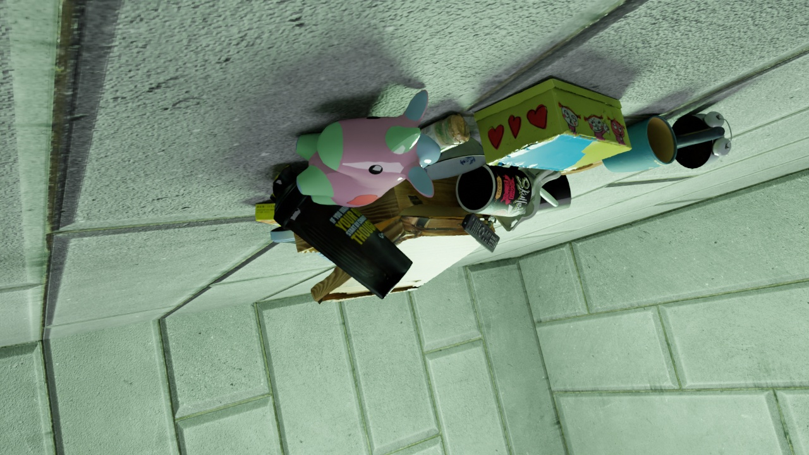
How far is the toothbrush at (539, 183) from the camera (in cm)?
115.1
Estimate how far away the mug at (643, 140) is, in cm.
100.9
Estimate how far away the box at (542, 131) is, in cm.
79.1
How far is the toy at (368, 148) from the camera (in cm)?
69.9
